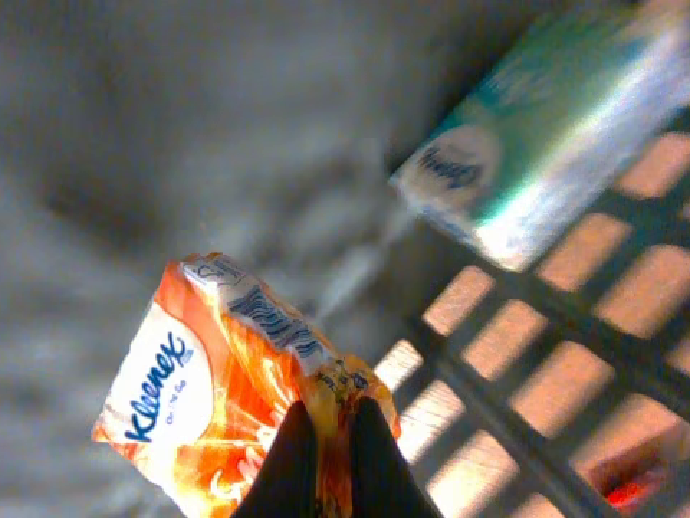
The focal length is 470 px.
- measured depth of pixel column 447, row 340 (cm): 15.8
- pixel column 170, row 111 camera range (cm): 12.7
- depth at pixel column 341, row 284 (cm): 17.1
- pixel column 318, row 177 range from camera (cm): 15.1
- distance from camera to pixel column 442, row 193 (cm): 13.2
- pixel column 495, row 253 distance from viewpoint (cm): 12.1
